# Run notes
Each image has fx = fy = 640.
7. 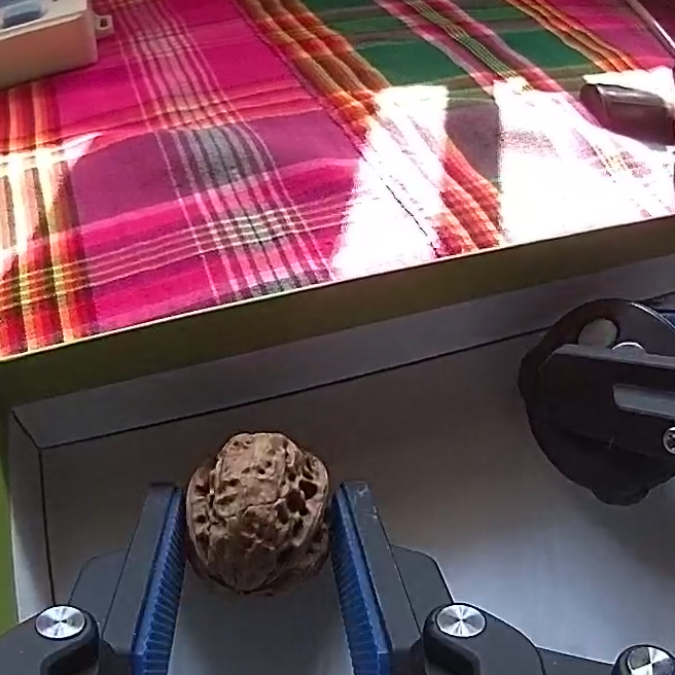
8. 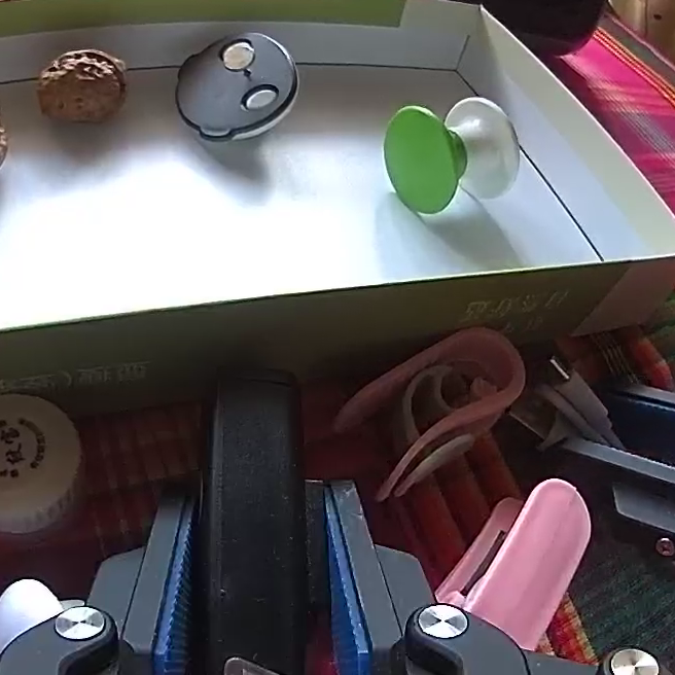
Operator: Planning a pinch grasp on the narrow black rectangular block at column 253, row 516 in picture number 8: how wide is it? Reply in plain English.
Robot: Close to 1.9 cm.
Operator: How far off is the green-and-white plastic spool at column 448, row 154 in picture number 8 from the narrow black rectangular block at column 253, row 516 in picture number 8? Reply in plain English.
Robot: The distance is about 12.2 cm.
